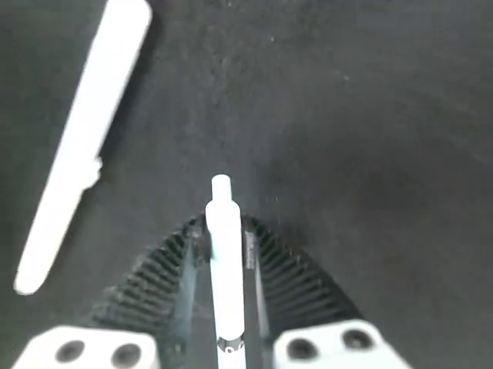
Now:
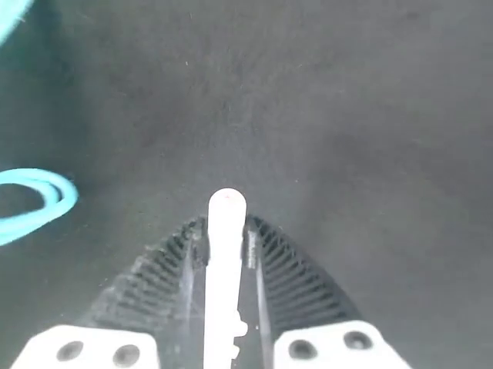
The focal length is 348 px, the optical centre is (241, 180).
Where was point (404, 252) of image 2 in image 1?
[426, 291]
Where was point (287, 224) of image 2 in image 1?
hidden
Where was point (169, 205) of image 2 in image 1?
[111, 238]
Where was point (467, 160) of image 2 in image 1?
out of view
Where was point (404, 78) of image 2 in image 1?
[437, 59]
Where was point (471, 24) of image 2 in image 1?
out of view
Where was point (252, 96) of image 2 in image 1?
[204, 95]
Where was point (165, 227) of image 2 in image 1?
[111, 263]
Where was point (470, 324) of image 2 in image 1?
out of view
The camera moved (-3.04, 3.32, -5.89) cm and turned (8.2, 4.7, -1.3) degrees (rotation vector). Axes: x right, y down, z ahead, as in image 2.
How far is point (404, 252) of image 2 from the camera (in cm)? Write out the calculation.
In image 1: (426, 291)
Lens distortion: small
With the camera's turn undone = (426, 291) rotated by (-8.2, -4.7, 1.3) degrees = (397, 347)
Parallax in y = 347 − 252 = 95 px
Pixels from centre = 347 − 180 = 167 px
Depth = (focal length × move down − pixels from centre × move ahead) / parallax = (348 × 3.32 − 167 × (-5.89)) / 95 = (1155.36 − (-983.63)) / 95 = 2138.99 / 95 = 22.5 cm
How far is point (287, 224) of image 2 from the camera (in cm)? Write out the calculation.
In image 1: hidden, so can't triangulate
Depth ≈ 21.7 cm
